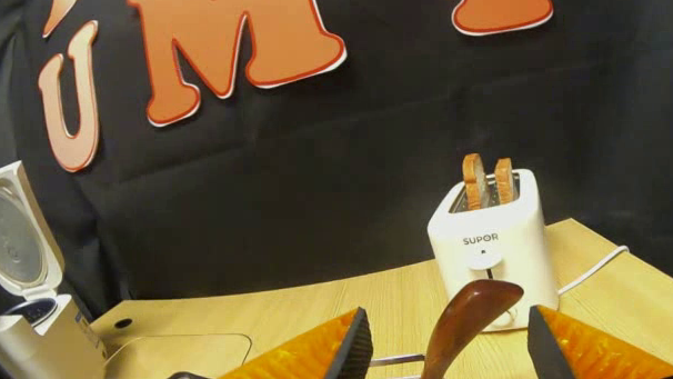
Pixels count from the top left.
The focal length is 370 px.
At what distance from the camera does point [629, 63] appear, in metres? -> About 0.415 metres
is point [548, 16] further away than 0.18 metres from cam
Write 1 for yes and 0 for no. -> 1
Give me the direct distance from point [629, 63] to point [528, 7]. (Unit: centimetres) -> About 21.9 centimetres
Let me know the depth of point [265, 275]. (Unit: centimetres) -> About 65.7 centimetres
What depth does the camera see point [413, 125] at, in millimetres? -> About 512 millimetres
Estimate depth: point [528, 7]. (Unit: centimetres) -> About 41.9 centimetres
